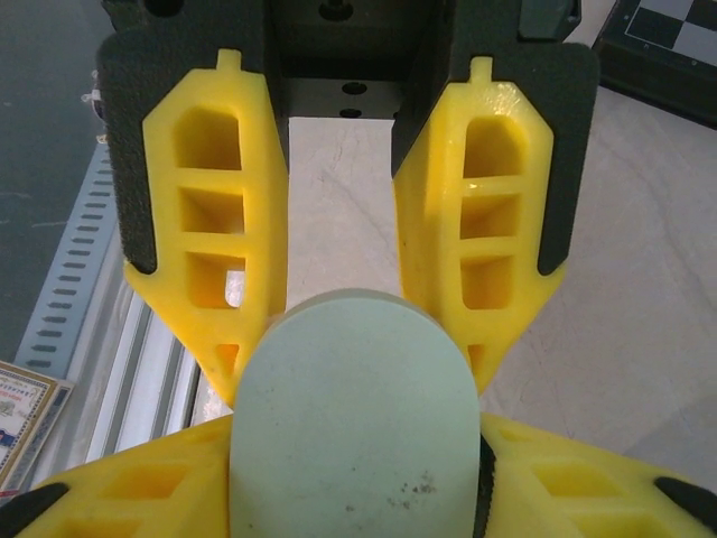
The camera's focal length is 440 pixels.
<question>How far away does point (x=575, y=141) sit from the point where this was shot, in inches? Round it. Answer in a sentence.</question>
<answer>Relative to the camera, point (x=575, y=141) sits at a depth of 3in.</answer>
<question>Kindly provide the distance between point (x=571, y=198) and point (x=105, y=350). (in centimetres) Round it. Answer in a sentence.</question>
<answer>The distance from point (x=571, y=198) to point (x=105, y=350) is 33cm.</answer>
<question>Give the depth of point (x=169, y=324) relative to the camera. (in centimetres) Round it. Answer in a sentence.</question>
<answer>Relative to the camera, point (x=169, y=324) sits at a depth of 8cm.</answer>
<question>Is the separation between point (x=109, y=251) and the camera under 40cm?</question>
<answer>yes</answer>
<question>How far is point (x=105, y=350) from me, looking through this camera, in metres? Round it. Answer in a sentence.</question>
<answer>Point (x=105, y=350) sits 0.31m from the camera.</answer>
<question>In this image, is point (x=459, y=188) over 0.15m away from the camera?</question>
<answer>no</answer>
